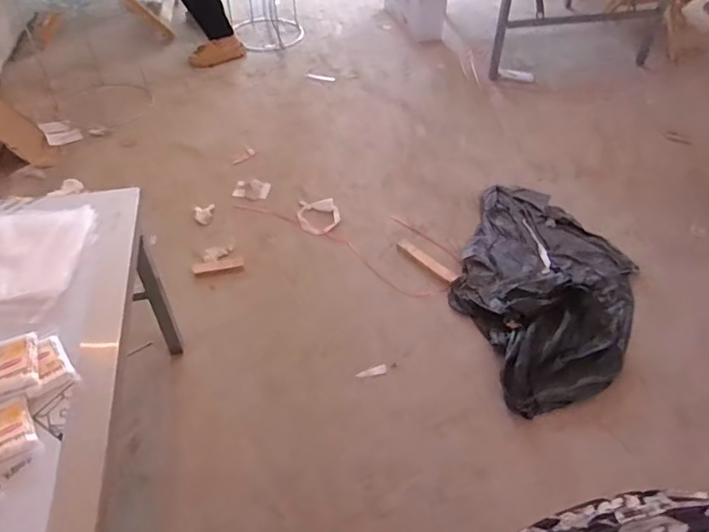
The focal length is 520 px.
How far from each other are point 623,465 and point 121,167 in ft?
5.557

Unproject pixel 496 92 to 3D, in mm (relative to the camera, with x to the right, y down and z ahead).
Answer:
(615, -751, 2241)

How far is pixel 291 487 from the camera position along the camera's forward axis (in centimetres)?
106.3

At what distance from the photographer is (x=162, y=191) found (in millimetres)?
1700

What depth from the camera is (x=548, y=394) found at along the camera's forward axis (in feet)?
3.901

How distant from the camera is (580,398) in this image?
119.5 centimetres

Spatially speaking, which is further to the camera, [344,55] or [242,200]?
[344,55]

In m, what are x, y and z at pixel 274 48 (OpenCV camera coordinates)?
(-0.359, -0.978, 2.375)

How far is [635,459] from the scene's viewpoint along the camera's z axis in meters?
1.123

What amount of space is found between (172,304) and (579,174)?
1.473m

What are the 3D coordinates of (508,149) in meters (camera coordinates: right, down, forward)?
(0.575, -0.433, 1.932)

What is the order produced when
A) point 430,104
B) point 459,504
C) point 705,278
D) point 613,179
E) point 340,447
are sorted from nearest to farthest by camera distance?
point 459,504 → point 340,447 → point 705,278 → point 613,179 → point 430,104

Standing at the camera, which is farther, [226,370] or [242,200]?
[242,200]

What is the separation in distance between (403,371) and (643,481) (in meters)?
0.564

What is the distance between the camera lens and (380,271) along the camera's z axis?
1.468 meters

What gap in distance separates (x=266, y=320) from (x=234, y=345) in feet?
0.331

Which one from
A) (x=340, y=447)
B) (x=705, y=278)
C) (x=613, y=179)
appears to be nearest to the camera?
(x=340, y=447)

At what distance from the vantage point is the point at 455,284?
1415 millimetres

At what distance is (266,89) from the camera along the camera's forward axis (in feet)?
7.219

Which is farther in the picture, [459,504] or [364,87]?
[364,87]

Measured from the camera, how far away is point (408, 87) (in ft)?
7.558

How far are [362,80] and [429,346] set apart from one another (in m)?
1.469

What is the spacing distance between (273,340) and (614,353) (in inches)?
32.73
